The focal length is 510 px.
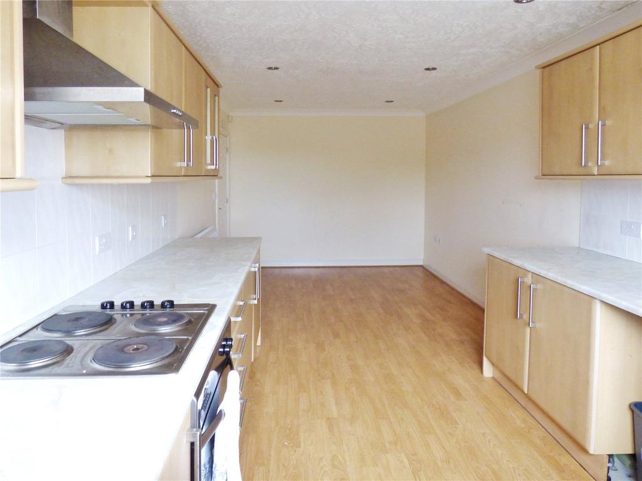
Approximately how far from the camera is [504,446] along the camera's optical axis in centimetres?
263

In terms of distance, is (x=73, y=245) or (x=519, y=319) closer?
(x=73, y=245)

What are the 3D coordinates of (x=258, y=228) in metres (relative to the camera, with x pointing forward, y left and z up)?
(7.92, 0.96, 0.18)

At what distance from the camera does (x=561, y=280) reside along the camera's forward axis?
247 cm

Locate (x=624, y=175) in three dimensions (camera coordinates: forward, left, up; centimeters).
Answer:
(247, -146, 31)

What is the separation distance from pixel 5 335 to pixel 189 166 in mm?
1469

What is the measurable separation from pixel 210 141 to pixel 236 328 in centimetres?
166

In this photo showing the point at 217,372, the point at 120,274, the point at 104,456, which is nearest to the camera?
the point at 104,456

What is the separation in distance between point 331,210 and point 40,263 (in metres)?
6.22

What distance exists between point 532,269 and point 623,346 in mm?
628

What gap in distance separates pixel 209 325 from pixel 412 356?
2.53m

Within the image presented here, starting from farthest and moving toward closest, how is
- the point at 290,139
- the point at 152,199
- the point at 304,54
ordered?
1. the point at 290,139
2. the point at 304,54
3. the point at 152,199

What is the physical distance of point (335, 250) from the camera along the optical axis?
801 centimetres

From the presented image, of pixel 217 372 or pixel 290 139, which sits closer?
pixel 217 372

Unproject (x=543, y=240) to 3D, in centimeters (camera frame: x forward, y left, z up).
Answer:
(417, -180, 0)

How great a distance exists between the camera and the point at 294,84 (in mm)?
5531

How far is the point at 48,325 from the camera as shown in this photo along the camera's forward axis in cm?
170

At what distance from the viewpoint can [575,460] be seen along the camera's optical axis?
8.15 ft

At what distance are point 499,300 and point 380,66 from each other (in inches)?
96.0

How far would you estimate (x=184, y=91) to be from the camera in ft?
9.09

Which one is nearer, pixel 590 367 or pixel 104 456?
pixel 104 456

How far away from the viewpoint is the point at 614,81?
8.27 ft

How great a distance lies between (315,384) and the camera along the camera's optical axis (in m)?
3.42
